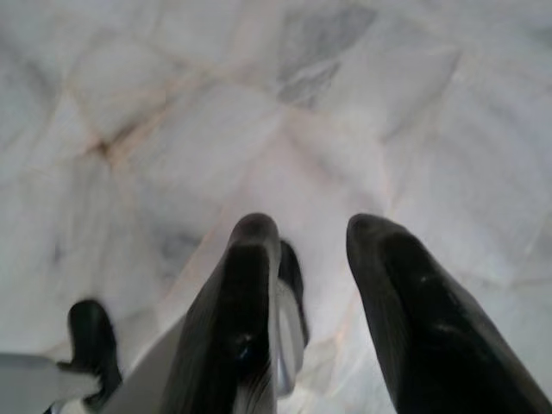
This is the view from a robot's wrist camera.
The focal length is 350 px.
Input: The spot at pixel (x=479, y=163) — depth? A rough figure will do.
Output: 65 centimeters.
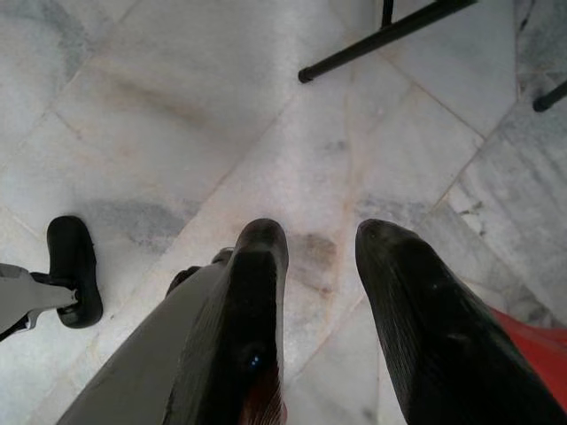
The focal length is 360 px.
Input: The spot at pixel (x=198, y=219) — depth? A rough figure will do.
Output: 64 centimeters.
